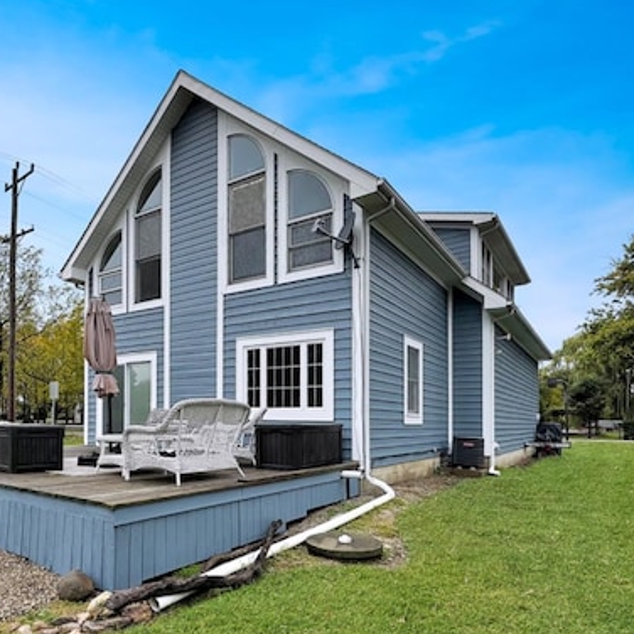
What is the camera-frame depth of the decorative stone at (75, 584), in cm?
402.0
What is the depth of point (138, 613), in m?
3.69
